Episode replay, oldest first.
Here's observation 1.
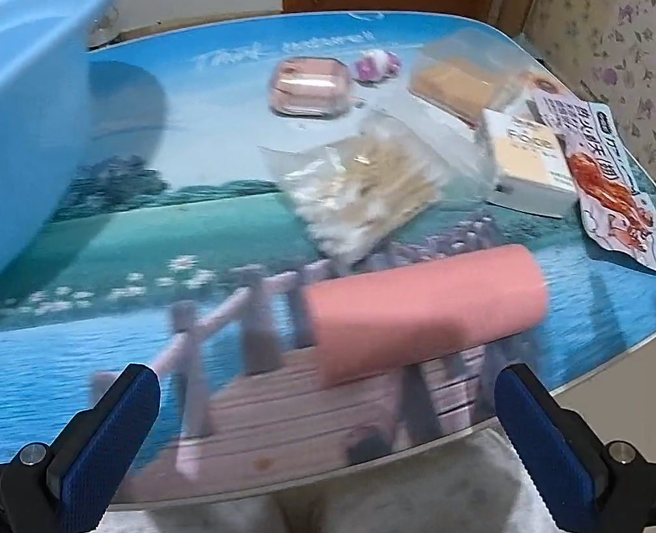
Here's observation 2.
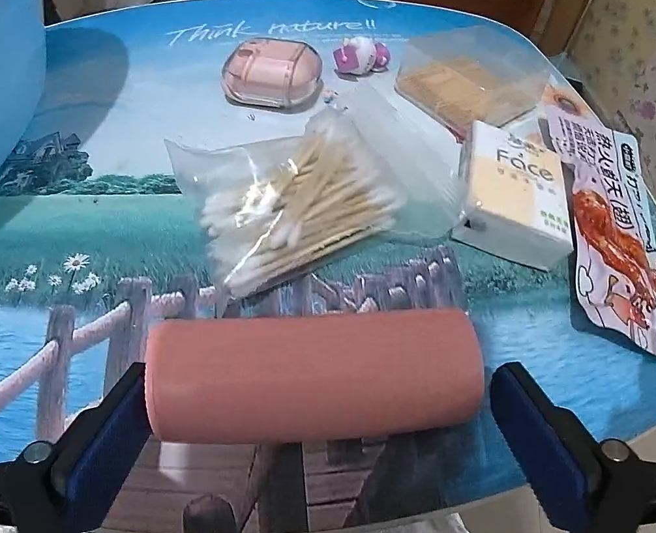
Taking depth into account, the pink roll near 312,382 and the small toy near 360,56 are 18.3 centimetres apart.
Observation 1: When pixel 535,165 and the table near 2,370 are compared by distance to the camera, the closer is the table near 2,370.
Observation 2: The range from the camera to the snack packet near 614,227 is 16.5 centimetres.
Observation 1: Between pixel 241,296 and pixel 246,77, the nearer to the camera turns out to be pixel 241,296.
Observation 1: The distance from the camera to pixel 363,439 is 12.9 centimetres.
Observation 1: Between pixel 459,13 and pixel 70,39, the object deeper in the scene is pixel 459,13.
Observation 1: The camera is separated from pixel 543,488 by 7.1 centimetres.
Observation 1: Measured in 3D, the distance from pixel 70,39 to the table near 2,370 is 14.2 centimetres.
